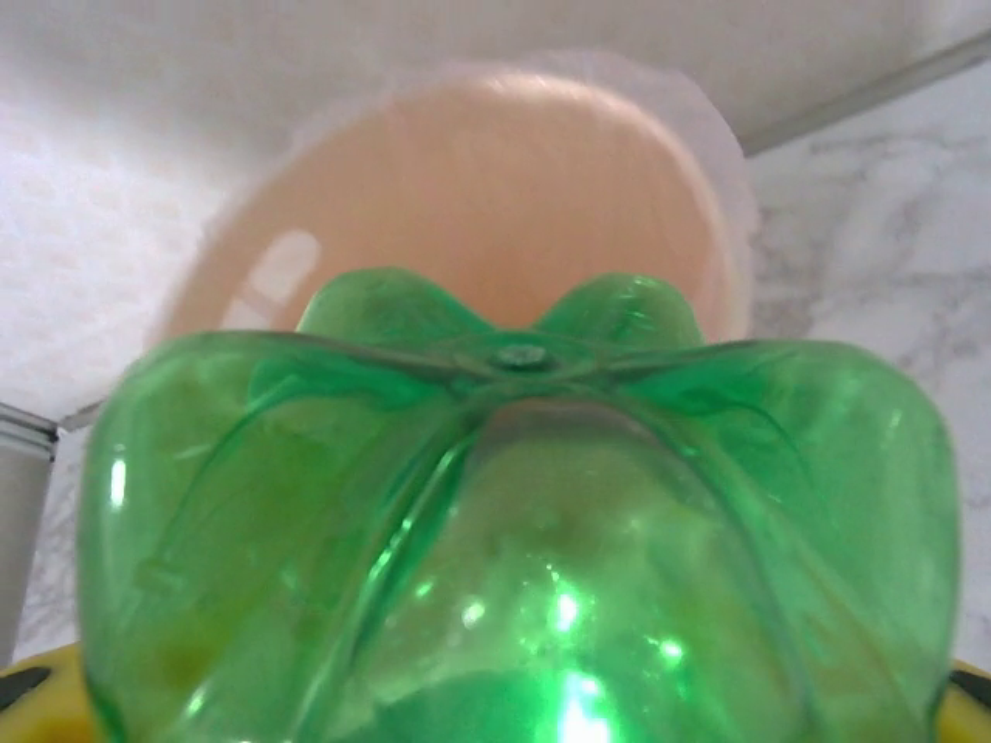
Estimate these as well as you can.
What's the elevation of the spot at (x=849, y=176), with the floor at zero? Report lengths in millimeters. 0
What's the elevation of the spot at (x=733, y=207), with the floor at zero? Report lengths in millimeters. 296
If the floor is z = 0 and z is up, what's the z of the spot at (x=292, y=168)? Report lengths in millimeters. 296
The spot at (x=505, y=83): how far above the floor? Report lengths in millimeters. 296
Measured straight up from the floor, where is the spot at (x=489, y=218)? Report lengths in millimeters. 207
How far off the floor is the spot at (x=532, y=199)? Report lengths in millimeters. 218
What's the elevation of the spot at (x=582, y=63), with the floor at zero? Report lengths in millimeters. 299
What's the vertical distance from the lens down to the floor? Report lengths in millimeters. 472
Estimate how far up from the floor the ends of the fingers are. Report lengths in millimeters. 380
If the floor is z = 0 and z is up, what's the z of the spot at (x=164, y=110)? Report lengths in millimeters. 268
